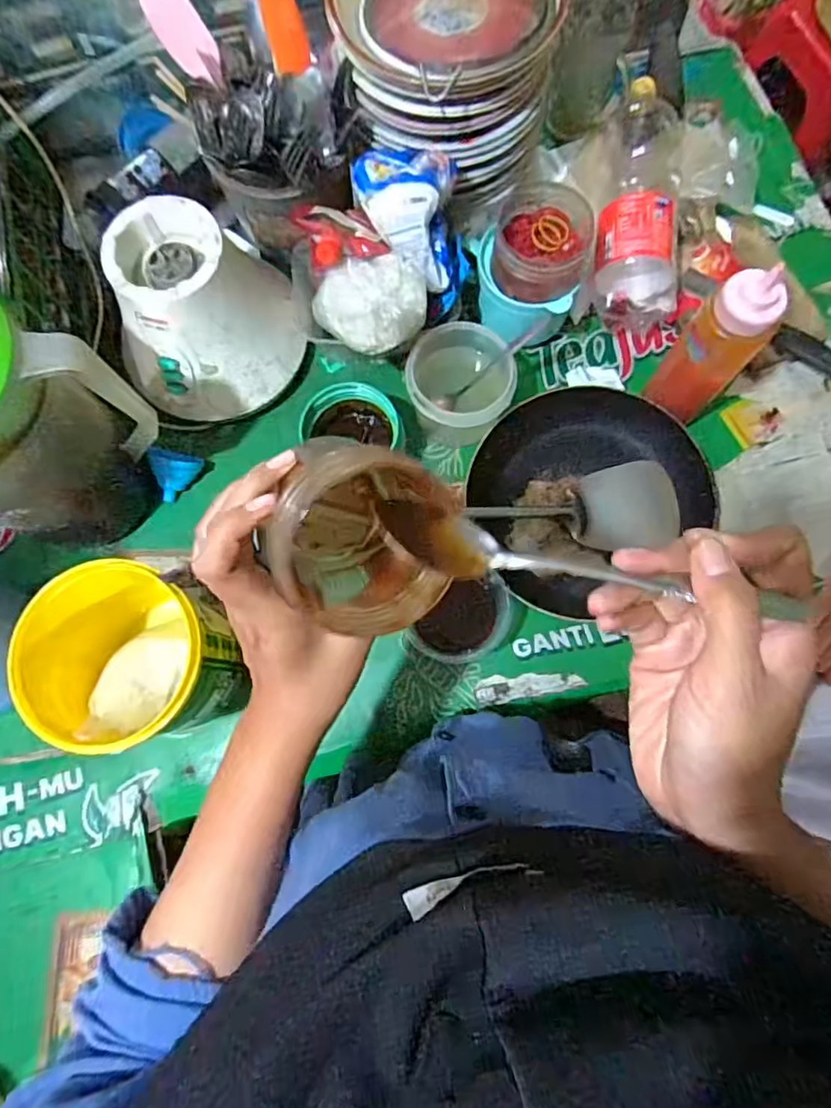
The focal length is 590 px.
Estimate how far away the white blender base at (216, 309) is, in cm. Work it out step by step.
Endpoints: (195, 201), (195, 423)
Physical size ~ 21.6 cm
Apparent size = 423 - 201 = 222 px
Depth = focal length * physical size / apparent size = 590 * 21.6 / 222 = 57.4 cm
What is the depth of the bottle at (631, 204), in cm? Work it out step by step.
Endpoints: (638, 79), (635, 332)
Physical size ~ 27.8 cm
Apparent size = sqrt((638 - 635)**2 + (332 - 79)**2) = 253 px
Depth = focal length * physical size / apparent size = 590 * 27.8 / 253 = 64.8 cm
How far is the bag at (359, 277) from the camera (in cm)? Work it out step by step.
Endpoints: (358, 211), (358, 355)
Physical size ~ 12.7 cm
Apparent size = 355 - 211 = 144 px
Depth = focal length * physical size / apparent size = 590 * 12.7 / 144 = 52.0 cm
